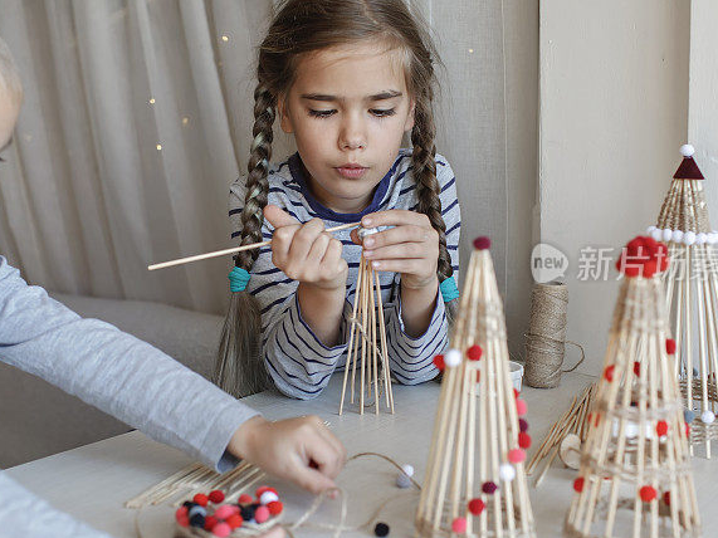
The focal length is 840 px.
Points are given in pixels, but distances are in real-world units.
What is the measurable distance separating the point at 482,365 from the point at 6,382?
72.4 inches

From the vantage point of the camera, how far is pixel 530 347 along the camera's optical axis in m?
1.13

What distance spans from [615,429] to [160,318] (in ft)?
4.18

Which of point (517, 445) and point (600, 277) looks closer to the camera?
point (517, 445)

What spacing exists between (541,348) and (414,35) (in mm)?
476

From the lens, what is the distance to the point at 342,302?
1.13 metres

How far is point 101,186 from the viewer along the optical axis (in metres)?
2.08

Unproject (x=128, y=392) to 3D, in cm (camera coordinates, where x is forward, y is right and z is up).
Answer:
(89, -25, -13)

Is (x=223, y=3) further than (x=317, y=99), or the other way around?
(x=223, y=3)

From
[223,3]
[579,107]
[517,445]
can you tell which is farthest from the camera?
[223,3]

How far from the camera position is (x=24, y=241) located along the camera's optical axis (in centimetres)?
235

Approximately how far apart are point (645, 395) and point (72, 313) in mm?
641

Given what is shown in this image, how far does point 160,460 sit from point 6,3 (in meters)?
1.67

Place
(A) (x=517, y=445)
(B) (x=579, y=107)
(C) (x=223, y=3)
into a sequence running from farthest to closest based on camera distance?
(C) (x=223, y=3) → (B) (x=579, y=107) → (A) (x=517, y=445)

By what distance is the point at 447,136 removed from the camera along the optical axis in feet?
4.44

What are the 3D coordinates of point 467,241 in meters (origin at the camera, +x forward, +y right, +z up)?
(1.38, 0.17, 0.04)

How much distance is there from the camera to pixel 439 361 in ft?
2.34

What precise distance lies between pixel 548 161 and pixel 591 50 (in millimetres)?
157

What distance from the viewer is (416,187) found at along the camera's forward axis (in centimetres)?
128

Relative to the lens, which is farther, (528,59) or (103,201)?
(103,201)

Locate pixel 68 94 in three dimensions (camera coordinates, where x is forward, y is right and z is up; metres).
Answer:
(2.07, -0.73, 0.44)

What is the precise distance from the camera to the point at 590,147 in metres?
1.13

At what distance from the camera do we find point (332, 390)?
118cm
